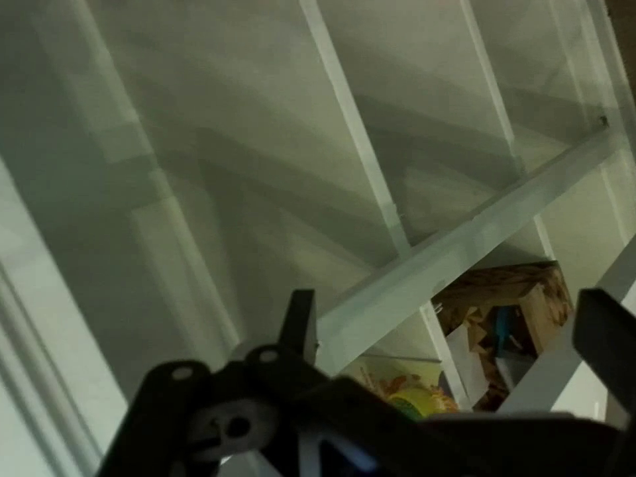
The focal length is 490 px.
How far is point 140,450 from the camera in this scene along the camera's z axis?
87mm

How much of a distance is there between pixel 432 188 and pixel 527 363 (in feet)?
0.951

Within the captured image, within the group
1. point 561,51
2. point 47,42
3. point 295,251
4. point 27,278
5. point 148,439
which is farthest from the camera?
point 561,51

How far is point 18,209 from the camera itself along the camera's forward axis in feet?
0.847

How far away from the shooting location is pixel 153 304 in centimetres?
71.8

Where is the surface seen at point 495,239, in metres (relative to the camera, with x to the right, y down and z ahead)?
(0.191, 0.001, 0.510)

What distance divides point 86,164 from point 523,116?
2.368 feet

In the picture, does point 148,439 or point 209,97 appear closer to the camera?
point 148,439

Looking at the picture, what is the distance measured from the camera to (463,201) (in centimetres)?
69.9

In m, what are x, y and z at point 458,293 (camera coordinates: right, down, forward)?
(0.192, 0.076, 0.650)

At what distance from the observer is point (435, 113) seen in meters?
0.677

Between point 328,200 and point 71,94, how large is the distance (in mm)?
422

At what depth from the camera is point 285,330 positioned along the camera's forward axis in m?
0.130

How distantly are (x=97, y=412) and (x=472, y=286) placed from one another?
50.7 cm

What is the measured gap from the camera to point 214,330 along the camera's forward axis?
75.9cm

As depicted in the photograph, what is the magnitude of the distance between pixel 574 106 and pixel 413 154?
316 millimetres

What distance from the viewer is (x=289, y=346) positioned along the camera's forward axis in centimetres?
12.6

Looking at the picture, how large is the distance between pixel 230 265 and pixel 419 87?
0.369m

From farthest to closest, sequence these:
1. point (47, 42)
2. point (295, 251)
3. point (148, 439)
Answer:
point (47, 42)
point (295, 251)
point (148, 439)

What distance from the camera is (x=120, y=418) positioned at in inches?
10.71

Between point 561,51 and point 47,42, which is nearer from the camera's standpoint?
point 47,42

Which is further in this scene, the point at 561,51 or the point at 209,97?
the point at 561,51

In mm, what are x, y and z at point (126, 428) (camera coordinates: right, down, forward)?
(-35, 35, 94)
